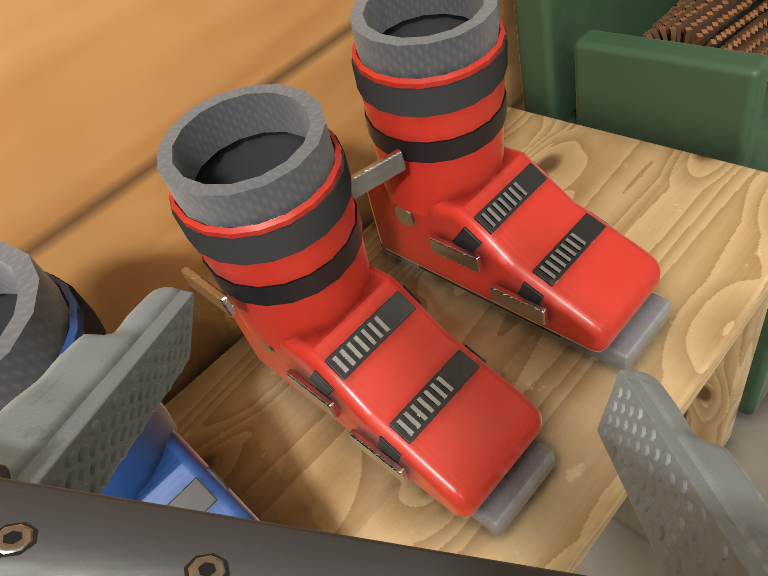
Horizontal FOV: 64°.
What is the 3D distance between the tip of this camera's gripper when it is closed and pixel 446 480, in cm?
27.8

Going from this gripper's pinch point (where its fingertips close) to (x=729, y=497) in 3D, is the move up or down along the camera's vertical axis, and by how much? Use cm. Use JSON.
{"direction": "down", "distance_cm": 2.0}

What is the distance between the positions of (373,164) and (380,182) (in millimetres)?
16

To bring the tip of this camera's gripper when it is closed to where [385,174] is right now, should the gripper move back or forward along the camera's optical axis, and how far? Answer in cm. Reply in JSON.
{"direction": "forward", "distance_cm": 30.2}

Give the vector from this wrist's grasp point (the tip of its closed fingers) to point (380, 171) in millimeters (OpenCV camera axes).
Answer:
(-8, -107, 298)

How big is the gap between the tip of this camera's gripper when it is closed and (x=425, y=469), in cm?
27.8

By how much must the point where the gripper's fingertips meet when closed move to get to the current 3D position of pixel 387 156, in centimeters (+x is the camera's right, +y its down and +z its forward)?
(-0.2, -11.8, 29.7)

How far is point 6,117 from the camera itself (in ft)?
1.399

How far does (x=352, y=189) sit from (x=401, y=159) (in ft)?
0.145

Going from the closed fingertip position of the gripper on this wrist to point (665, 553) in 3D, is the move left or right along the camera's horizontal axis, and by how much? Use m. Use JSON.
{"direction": "right", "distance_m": 0.051}

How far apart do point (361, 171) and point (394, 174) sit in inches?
1.11

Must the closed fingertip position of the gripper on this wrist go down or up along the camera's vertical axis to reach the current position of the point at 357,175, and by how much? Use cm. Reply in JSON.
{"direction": "up", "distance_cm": 10.2}

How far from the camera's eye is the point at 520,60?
772 mm

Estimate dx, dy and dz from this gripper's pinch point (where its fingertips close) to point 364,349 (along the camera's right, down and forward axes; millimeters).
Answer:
(-19, 24, 280)

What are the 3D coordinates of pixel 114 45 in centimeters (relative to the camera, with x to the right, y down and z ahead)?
(-19.9, -17.9, 45.7)

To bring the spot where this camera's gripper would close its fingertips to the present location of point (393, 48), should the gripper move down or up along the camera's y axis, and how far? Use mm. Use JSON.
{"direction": "up", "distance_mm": 180}

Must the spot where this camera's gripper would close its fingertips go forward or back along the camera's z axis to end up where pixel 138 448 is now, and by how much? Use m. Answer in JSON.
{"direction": "forward", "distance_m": 0.211}

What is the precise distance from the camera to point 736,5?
66.7cm

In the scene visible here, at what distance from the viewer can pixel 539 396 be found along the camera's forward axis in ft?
1.671

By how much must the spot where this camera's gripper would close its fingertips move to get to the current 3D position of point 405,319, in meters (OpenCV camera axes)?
(0.011, 0.004, 0.297)
